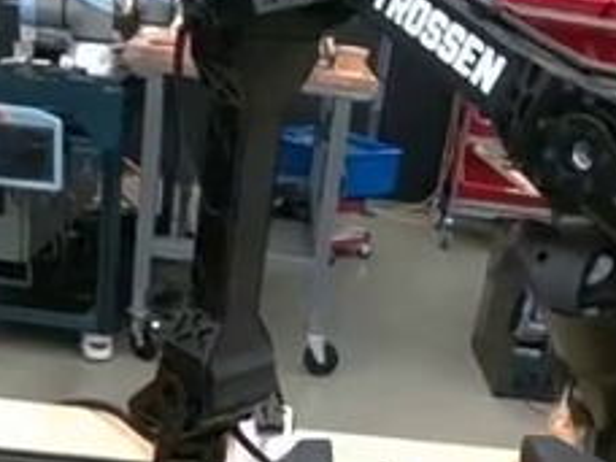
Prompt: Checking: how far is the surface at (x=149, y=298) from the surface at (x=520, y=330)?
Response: About 1.25 metres apart.

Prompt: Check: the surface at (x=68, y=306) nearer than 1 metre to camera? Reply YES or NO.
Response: NO.

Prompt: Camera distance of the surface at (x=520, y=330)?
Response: 2.88 metres, roughly.

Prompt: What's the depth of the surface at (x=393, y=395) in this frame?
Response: About 2.82 metres from the camera.

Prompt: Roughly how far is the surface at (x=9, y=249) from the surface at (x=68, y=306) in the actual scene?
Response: roughly 0.26 metres

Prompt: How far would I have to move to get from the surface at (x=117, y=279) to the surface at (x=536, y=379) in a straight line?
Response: It's about 1.44 metres.

